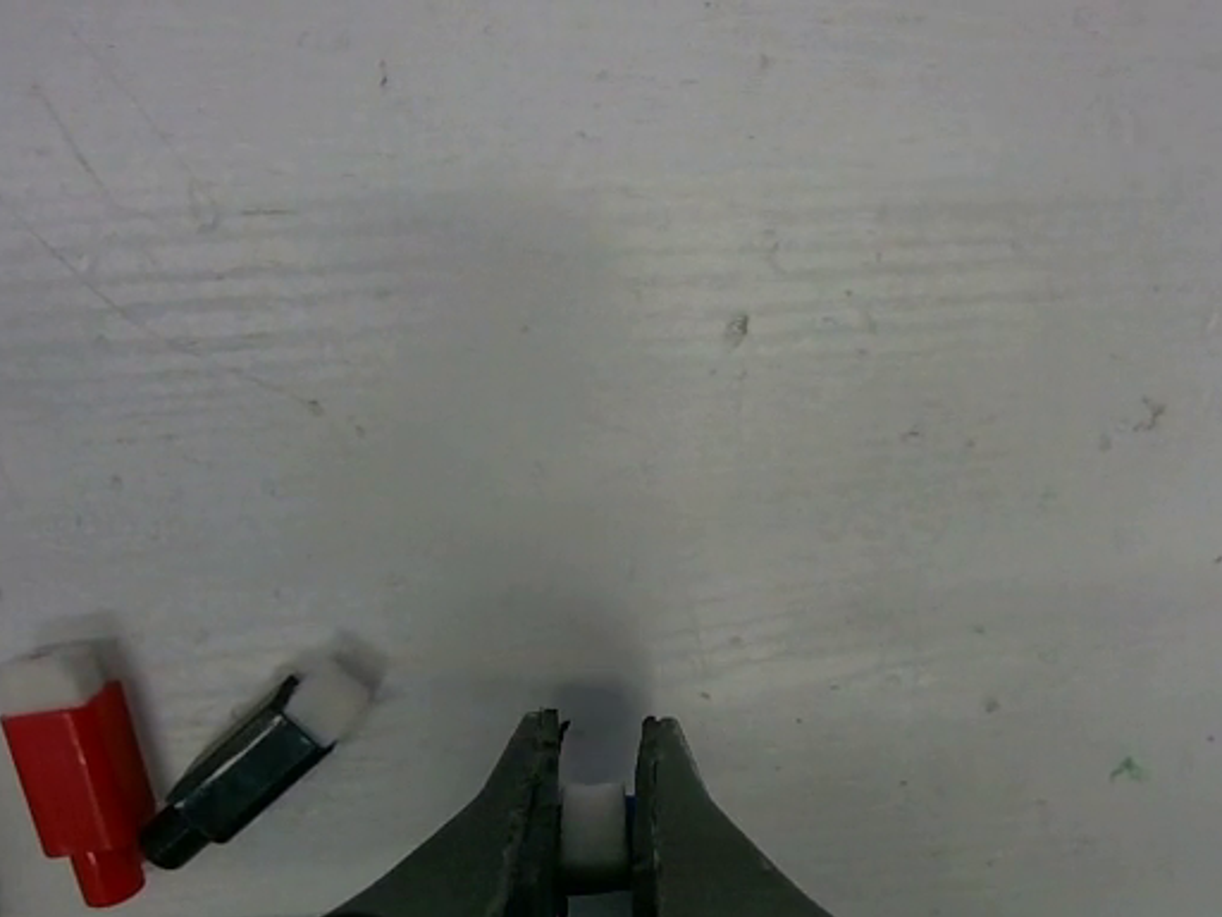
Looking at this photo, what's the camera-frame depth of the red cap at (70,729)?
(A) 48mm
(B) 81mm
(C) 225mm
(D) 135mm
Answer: (D) 135mm
